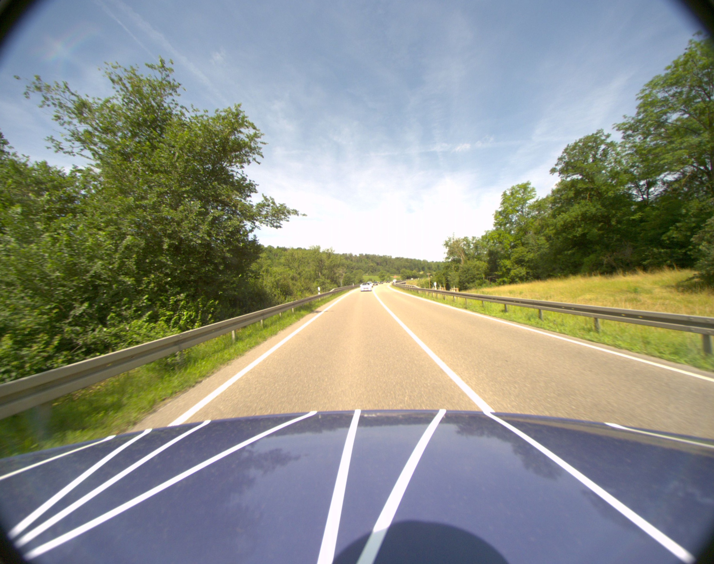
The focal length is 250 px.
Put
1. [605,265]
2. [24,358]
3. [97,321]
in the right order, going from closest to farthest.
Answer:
[24,358] → [97,321] → [605,265]

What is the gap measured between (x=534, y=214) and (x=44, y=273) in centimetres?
7575

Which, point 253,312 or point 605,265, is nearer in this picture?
point 253,312

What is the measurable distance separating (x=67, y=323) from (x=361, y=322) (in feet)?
27.6

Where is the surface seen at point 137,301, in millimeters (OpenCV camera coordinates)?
(-6496, 484, 7377)

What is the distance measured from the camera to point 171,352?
4.40 m

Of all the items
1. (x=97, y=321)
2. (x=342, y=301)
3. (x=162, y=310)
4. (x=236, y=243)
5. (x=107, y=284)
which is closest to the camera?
(x=97, y=321)

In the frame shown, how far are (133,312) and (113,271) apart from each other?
50.5 inches

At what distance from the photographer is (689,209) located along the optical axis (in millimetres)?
28074

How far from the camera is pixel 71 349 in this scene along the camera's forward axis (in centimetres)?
577

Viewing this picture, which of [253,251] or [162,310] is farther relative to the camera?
[253,251]

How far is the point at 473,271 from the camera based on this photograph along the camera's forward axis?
6373cm

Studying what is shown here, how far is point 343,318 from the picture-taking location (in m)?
11.9

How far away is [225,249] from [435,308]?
37.5 feet

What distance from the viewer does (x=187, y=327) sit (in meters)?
8.40

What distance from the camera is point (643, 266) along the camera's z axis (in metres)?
31.3

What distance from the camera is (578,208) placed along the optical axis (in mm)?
33928

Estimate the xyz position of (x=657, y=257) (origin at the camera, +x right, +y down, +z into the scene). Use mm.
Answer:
(31788, -2897, 26629)

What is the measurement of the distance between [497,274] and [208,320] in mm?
68671

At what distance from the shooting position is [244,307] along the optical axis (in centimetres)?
1457

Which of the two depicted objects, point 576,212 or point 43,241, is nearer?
point 43,241

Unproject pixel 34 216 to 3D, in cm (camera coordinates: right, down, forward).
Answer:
(-1003, -212, 777)

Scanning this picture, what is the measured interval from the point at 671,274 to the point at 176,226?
117 ft
